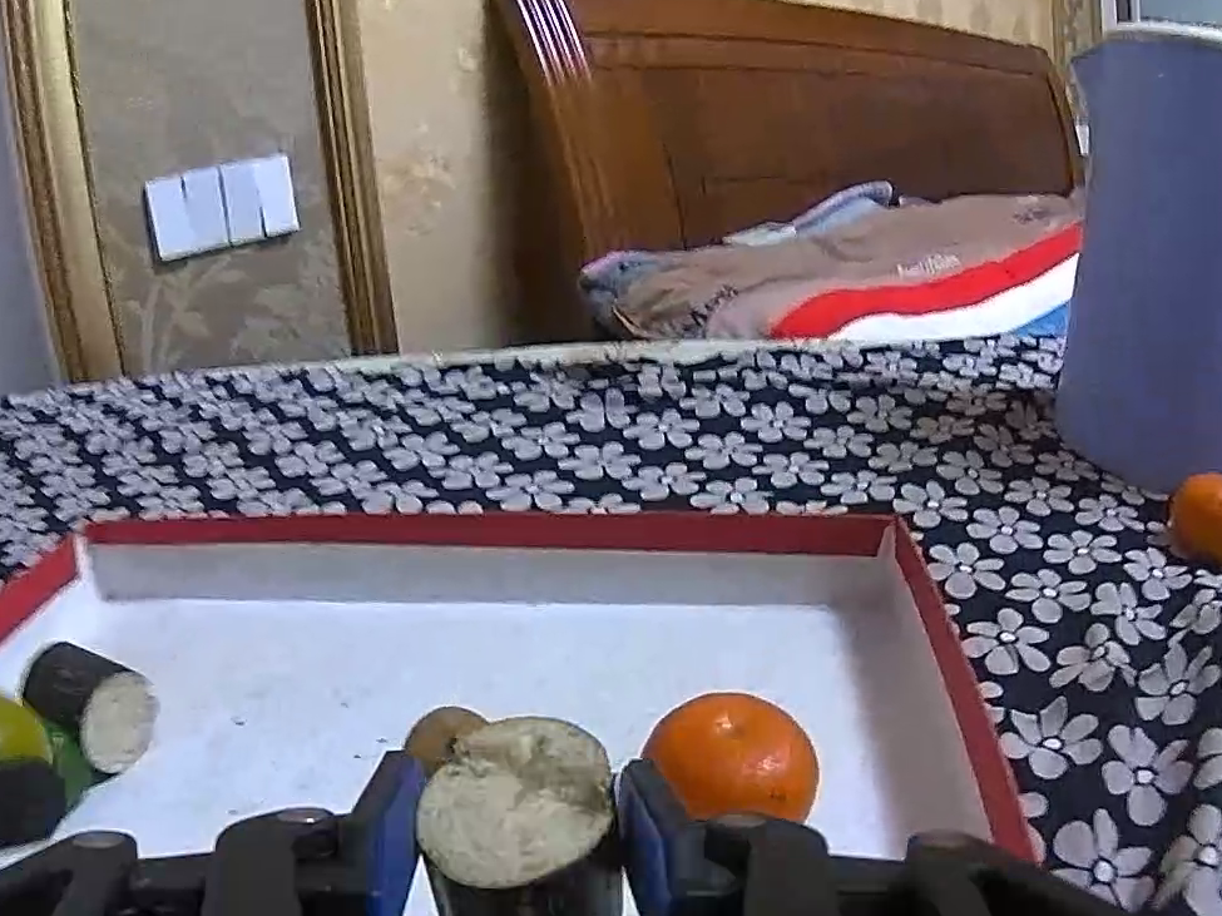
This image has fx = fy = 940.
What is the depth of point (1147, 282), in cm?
37.2
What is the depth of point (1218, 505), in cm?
31.3
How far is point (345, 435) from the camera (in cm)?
51.4
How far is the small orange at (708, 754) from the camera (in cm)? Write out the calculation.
Actual size ≈ 4.3 cm
Edges: (643, 752), (816, 758)
Size in the image = √((816 - 643)² + (758 - 752)²) = 173 px
Depth = focal length · actual size / size in the image = 940 · 4.3 / 173 = 23.4 cm
